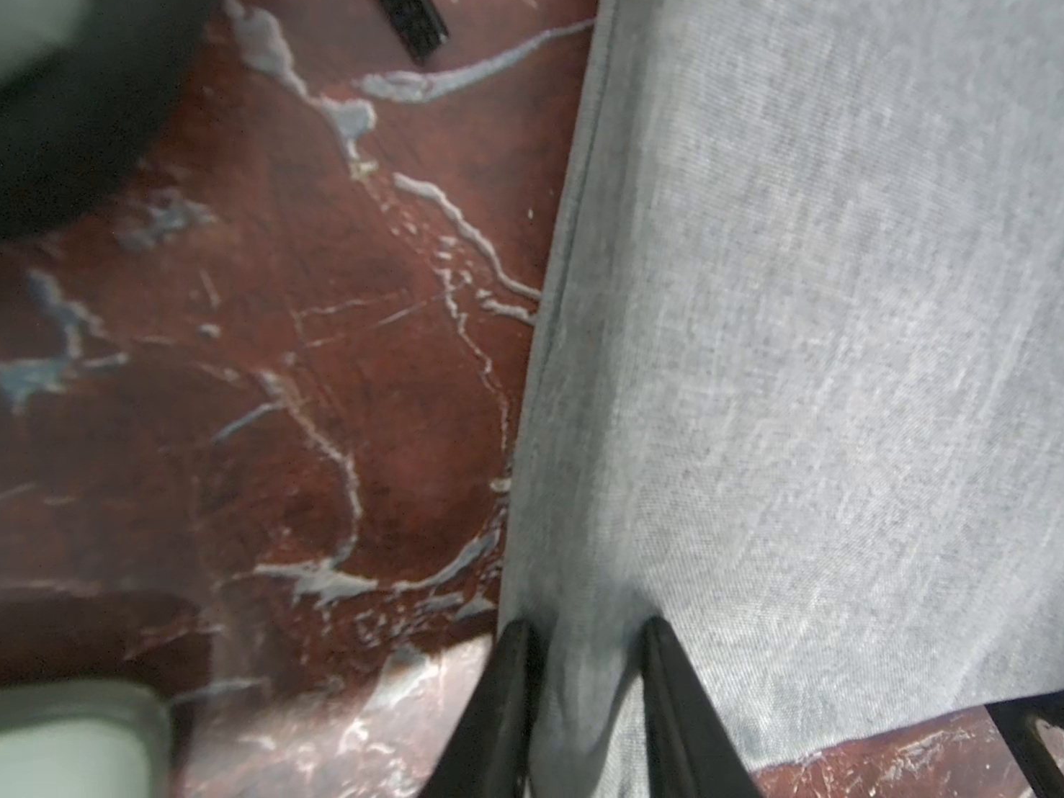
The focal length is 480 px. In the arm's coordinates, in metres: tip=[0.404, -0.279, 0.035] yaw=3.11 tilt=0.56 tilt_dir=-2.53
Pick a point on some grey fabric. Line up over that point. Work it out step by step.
Grey fabric: at (869, 307)
Going straight down, the gripper lands at: (559, 600)
Gap right in the image ≈ 0.039 m
Gap up in the image ≈ 0.061 m
Image right, in the arm's axes = (cos(yaw), sin(yaw)) = (cos(3.11), sin(3.11)) = (-1.000, 0.032)
Image up, in the arm's axes = (-sin(yaw), cos(yaw)) = (-0.032, -1.000)
Move = gap right * image right + gap up * image up = 0.039 * (-1.000, 0.032) + 0.061 * (-0.032, -1.000) = (-0.041, -0.060) m
Target = tip + move = (0.404, -0.279) + (-0.041, -0.060) = (0.363, -0.339) m
Length of the move = sqrt((-0.041)^2 + (-0.060)^2) = 0.073 m
Lined up before the move (within 0.02 m)? 0.073 >= 0.02, so no
